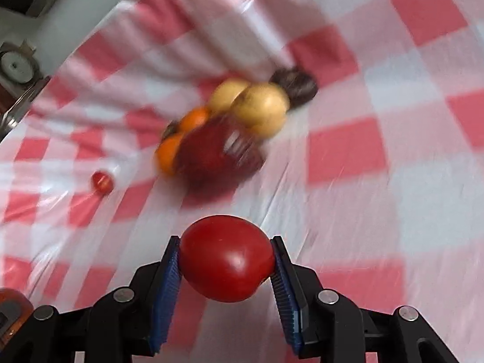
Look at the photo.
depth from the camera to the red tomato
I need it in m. Roughly 0.095m.
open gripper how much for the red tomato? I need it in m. roughly 0.038m
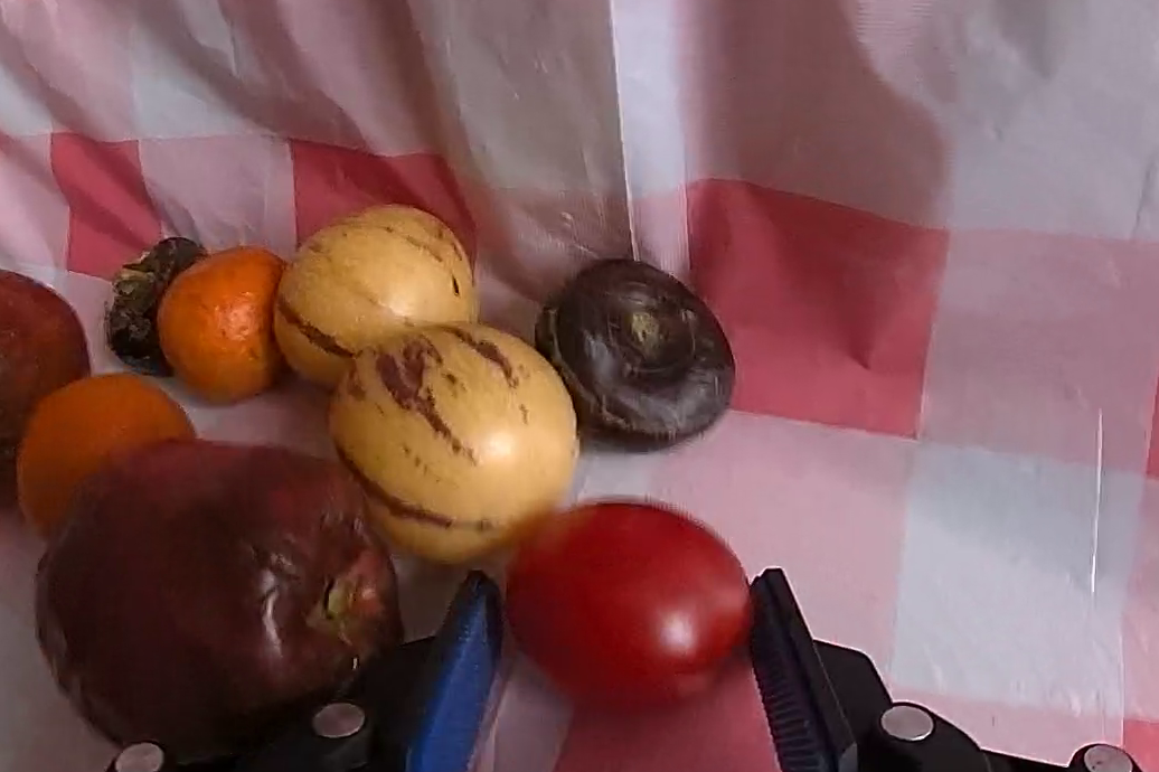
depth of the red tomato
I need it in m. Roughly 0.098m.
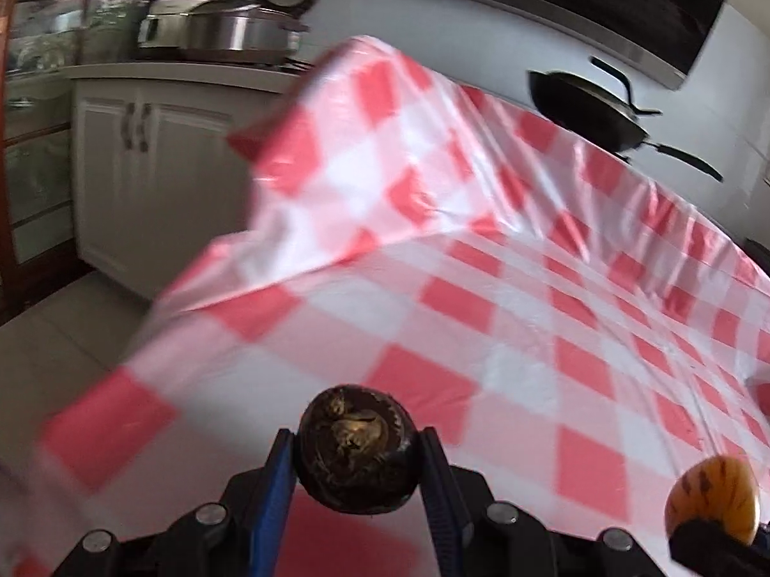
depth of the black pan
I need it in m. Roughly 0.563m.
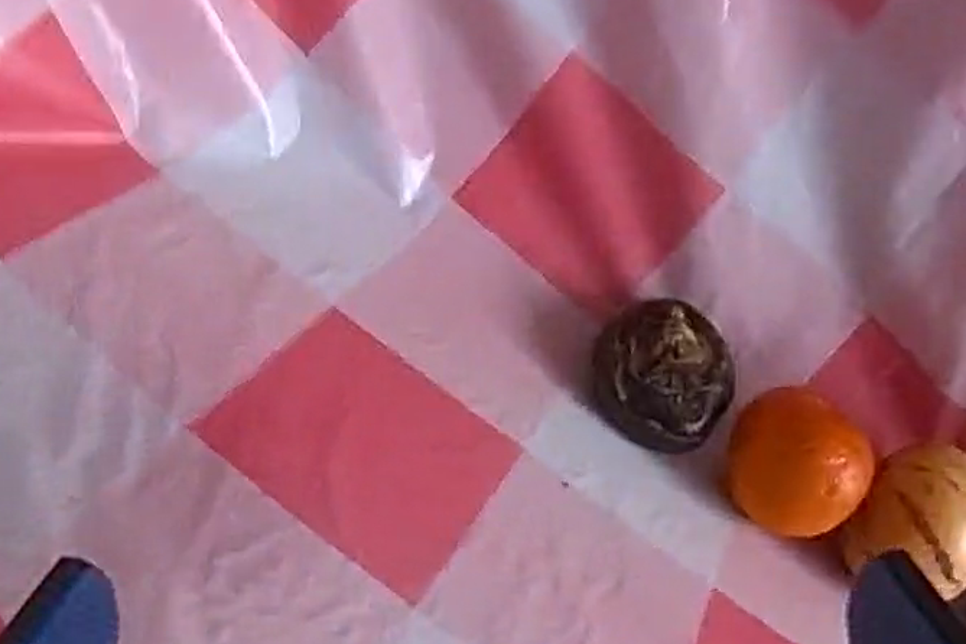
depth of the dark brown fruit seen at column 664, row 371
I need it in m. Roughly 0.220m.
